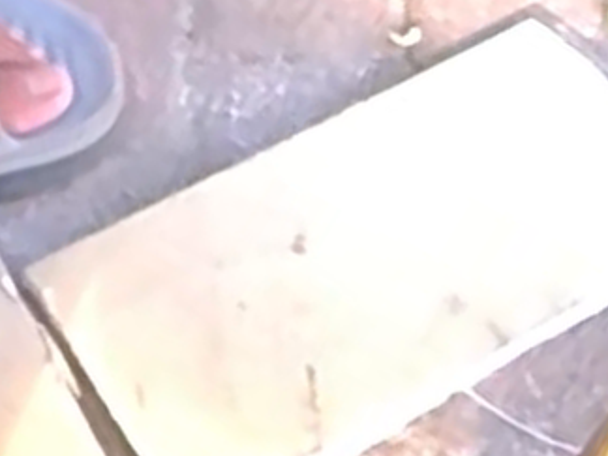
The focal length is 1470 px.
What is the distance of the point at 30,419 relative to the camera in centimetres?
53.6

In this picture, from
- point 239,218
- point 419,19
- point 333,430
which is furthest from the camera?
point 419,19

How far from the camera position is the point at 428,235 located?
0.585 m

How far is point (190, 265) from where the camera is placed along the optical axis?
579 millimetres

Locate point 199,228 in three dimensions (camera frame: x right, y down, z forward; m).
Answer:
(-0.042, 0.000, 0.592)

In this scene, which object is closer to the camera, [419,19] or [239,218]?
[239,218]

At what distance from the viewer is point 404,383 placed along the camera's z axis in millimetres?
541

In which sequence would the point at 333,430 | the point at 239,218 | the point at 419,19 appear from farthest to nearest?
the point at 419,19 → the point at 239,218 → the point at 333,430

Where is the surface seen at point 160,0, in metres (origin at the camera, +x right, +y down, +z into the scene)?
(-0.067, -0.106, 0.689)

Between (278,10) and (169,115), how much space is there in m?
0.080

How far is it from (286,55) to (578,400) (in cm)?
21.8

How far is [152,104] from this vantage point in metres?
0.650

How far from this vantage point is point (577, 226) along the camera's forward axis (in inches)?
23.07

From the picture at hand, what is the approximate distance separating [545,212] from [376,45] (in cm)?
12.5

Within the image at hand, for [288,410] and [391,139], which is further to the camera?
[391,139]

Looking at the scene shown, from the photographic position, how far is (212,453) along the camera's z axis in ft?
1.724

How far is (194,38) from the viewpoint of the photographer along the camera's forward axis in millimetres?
674

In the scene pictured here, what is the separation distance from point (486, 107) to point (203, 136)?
123 mm

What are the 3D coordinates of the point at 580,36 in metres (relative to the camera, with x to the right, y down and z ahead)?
(0.125, -0.086, 0.665)

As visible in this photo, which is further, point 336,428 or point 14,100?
point 14,100

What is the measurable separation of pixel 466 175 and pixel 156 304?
5.52 inches

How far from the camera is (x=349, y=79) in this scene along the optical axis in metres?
0.655

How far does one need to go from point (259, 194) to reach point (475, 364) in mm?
118
